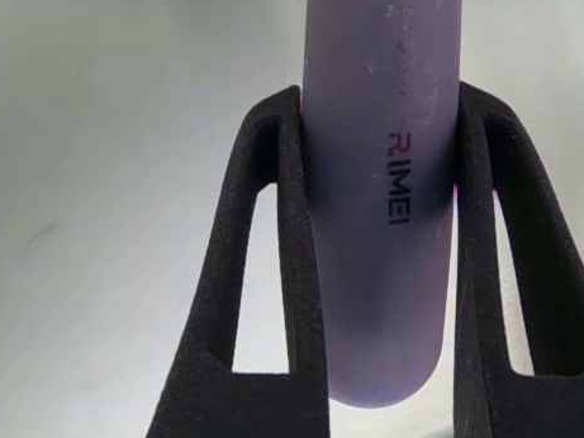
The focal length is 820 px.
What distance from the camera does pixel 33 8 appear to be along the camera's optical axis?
0.167 metres

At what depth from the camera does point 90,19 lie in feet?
0.561

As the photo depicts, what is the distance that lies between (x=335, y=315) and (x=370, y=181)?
0.074 ft

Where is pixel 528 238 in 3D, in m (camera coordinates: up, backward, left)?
(-0.002, -0.098, -0.028)

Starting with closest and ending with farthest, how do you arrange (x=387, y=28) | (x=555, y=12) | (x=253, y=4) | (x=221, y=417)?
1. (x=221, y=417)
2. (x=387, y=28)
3. (x=253, y=4)
4. (x=555, y=12)

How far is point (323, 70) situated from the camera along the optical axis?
0.108m

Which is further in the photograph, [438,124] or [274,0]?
[274,0]

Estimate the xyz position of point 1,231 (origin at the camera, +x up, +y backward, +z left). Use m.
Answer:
(-0.002, -0.184, 0.065)

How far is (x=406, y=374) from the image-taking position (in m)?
0.126

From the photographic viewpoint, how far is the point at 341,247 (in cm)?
11.7

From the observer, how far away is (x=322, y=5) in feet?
0.343

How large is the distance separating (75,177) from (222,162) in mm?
33

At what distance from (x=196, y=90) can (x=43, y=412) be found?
0.291 feet

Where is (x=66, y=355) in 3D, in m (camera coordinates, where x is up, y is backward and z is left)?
(-0.032, -0.201, 0.054)

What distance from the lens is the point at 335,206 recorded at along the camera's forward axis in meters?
0.115

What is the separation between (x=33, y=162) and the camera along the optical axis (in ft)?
0.591

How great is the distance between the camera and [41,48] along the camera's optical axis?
17.1cm

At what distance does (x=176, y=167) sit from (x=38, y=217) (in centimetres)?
3.3

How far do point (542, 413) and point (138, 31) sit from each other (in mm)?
128

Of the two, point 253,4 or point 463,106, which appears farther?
point 253,4

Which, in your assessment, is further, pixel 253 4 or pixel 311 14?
pixel 253 4

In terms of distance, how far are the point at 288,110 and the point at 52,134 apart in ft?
0.268

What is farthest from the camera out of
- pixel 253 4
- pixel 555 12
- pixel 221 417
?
pixel 555 12
